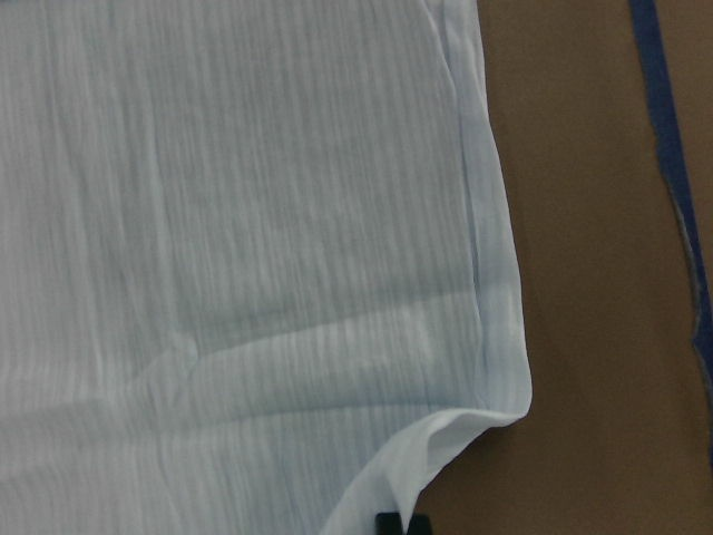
distance camera the fabric @ [245, 223]
Report lengths in centimeters. Roughly is fine.
About 20 cm.
please estimate depth for the spot at [608, 347]
Report lengths in centimeters. Roughly is fine.
About 19 cm.
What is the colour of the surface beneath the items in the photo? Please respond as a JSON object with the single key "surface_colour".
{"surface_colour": "brown"}
Does the spot at [596, 317] lie beyond 10 cm of the camera?
Yes.
is the spot at [338, 410] closer than 45 cm to the camera
Yes.
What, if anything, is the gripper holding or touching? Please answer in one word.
Fabric
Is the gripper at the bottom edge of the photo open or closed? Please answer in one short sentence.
The gripper appears to be nearly closed.
